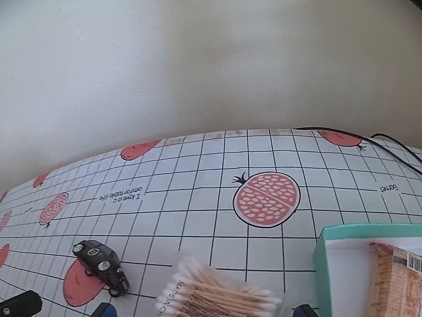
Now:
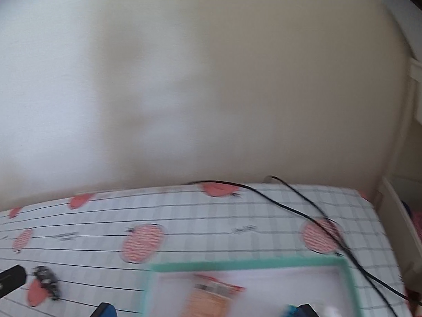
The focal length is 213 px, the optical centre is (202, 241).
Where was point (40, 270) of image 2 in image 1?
[87, 248]
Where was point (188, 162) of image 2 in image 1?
[285, 107]
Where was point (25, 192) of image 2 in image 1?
[53, 156]
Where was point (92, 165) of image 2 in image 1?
[149, 108]
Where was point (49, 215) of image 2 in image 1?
[91, 173]
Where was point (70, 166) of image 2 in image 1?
[117, 113]
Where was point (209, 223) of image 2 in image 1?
[351, 175]
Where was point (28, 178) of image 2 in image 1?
[58, 138]
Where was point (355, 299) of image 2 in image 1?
out of view
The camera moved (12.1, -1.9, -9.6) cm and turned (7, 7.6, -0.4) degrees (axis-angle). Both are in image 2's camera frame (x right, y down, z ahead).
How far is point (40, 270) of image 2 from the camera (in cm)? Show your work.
Match in image 1: (87, 248)
Lens distortion: too large to triangulate
Depth ≈ 24.8 cm
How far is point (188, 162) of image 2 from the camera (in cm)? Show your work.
Match in image 1: (285, 107)
Lens distortion: too large to triangulate
Depth ≈ 40.1 cm
